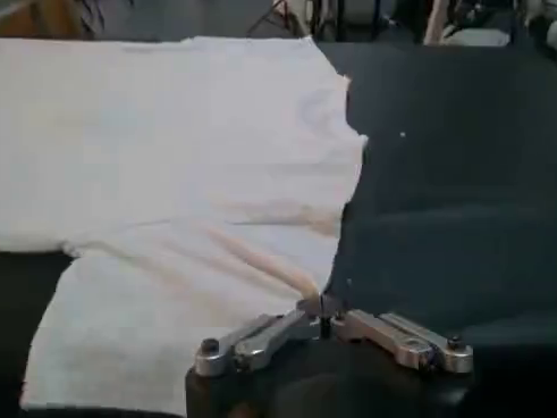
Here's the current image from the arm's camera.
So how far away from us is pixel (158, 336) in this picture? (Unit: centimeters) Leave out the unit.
22.9
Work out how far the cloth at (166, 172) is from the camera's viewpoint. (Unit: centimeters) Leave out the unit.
36.6
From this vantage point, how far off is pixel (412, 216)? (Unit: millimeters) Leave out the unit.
311
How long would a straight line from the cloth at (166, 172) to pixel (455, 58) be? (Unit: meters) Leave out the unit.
0.517
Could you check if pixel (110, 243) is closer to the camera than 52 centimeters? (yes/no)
Yes.
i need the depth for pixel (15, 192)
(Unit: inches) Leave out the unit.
13.6
